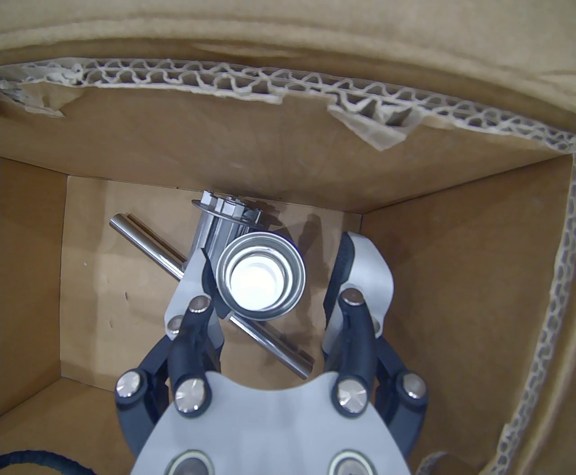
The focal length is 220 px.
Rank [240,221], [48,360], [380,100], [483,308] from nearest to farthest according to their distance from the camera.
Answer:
[380,100]
[483,308]
[240,221]
[48,360]

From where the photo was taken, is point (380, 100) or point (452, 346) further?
point (452, 346)

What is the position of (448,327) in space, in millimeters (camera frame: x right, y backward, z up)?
(66, -81, -33)

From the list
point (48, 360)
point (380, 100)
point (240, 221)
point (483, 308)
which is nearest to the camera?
point (380, 100)

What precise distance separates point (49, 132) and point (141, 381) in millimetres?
110

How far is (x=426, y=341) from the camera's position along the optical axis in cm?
9.2

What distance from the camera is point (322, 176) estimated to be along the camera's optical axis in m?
0.10

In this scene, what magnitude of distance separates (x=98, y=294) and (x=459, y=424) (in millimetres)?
277

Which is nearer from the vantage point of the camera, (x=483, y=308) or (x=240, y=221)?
(x=483, y=308)

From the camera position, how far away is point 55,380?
213 mm

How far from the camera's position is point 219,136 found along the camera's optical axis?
7.5 cm

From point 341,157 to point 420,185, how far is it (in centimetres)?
4.2

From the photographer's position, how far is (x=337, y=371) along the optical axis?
2.52 inches

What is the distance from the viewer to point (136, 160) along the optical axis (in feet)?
0.40

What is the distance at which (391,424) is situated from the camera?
0.198 feet

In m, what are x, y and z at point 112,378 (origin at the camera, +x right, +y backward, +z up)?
(-0.167, -0.215, -0.139)

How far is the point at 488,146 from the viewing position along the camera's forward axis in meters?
0.05

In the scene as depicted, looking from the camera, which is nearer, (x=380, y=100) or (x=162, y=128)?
(x=380, y=100)

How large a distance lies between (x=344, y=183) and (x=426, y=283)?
0.198 ft

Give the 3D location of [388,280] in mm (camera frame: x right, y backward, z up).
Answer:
(45, -89, -17)

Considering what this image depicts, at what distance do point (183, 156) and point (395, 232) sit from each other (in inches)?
4.97

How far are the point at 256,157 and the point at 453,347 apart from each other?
105 millimetres

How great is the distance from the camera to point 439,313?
0.09 meters
